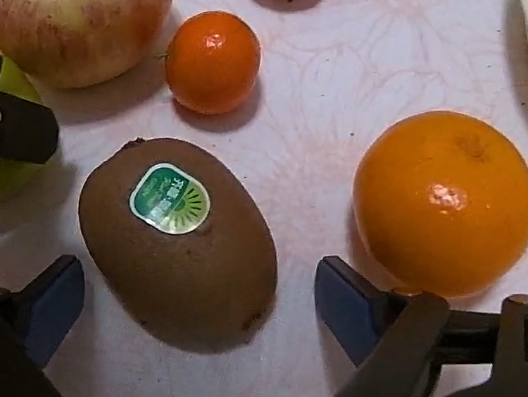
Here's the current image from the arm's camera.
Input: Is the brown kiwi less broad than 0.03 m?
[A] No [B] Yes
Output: [A]
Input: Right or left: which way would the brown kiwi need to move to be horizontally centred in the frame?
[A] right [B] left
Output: [A]
